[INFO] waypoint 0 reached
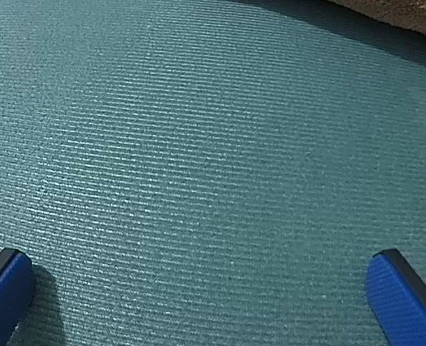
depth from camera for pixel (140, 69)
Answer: 0.154 m
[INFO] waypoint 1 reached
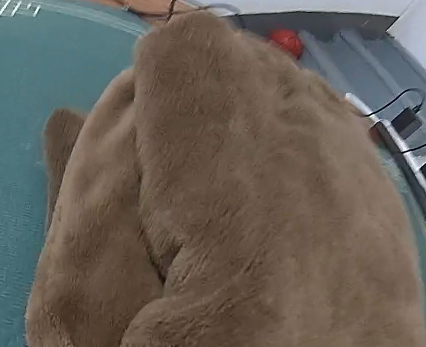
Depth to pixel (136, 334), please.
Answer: 0.102 m
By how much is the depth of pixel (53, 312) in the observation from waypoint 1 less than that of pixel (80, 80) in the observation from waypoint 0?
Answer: 0.034 m
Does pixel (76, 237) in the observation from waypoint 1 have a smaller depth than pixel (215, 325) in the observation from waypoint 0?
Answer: No
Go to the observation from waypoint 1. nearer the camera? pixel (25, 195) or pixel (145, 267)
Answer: Pixel (145, 267)
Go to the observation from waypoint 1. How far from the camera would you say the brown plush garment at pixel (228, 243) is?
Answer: 0.127 m
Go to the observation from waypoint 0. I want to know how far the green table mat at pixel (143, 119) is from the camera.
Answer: 0.141 m
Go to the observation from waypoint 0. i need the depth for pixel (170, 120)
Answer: 0.141 m
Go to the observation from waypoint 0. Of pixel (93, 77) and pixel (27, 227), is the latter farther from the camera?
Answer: No
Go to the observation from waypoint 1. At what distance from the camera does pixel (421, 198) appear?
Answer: 0.684 m
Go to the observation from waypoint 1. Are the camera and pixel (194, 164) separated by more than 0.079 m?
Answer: Yes
